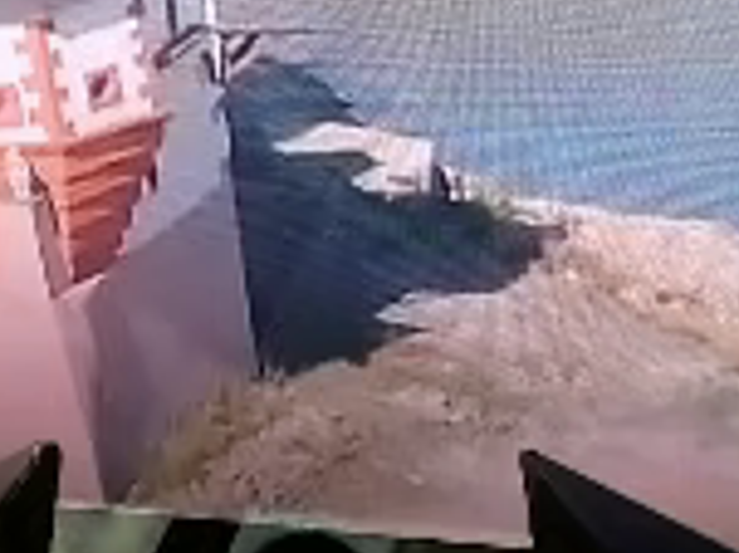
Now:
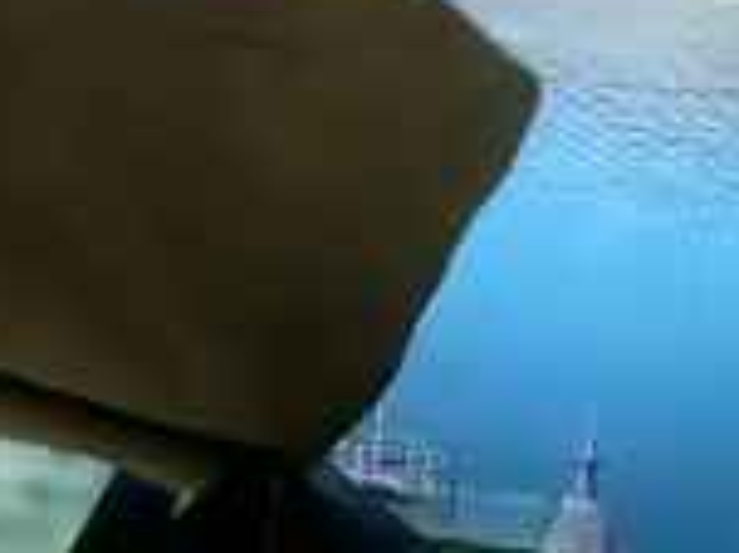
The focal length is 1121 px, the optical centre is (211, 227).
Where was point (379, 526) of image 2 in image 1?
on the gripper
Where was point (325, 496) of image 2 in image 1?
on the gripper
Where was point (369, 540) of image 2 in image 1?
on the gripper
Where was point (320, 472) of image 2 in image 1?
on the gripper
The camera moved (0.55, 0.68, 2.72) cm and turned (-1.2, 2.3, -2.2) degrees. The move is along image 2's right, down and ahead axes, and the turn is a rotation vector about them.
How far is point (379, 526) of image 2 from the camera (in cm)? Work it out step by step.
In image 1: it moves with the camera, so can't triangulate
Depth ≈ 15.5 cm
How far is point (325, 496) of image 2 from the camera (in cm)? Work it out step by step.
In image 1: it moves with the camera, so can't triangulate
Depth ≈ 16.9 cm
